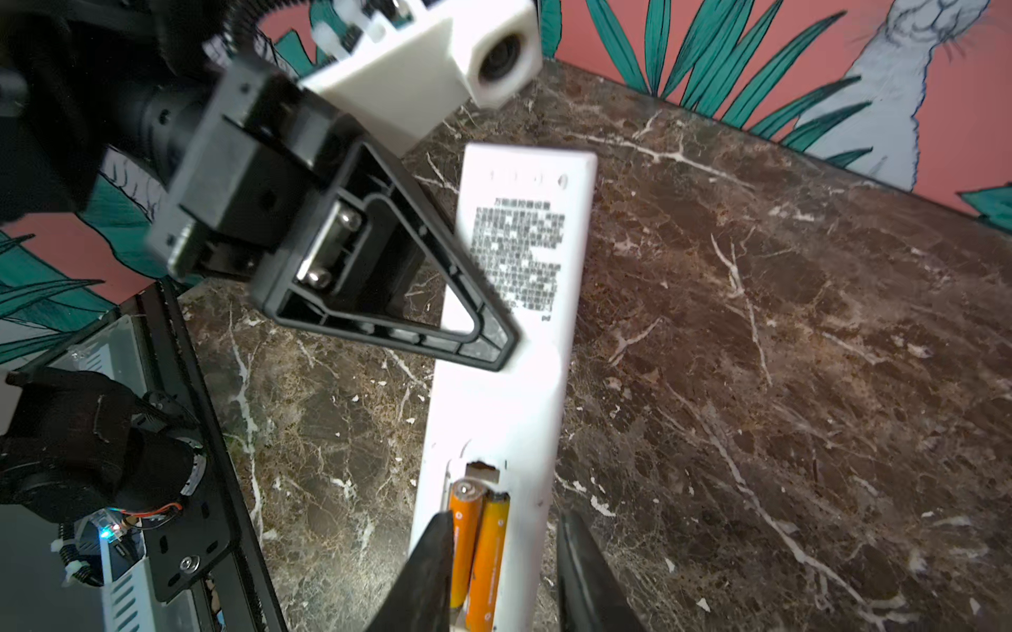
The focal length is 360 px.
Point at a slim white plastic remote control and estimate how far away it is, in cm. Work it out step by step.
Position in the image: (525, 198)
Endpoints: (434, 377), (564, 395)
Span in the image = √((564 - 434)² + (395 - 377)²) = 131 px
Real span ≈ 4.6 cm
Depth = focal length × real span / span in the image = 360 × 4.6 / 131 = 12.6 cm
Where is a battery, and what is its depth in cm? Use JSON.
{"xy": [486, 569], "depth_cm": 11.1}
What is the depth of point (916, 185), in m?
0.40
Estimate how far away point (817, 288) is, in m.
0.35
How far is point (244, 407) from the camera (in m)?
0.39
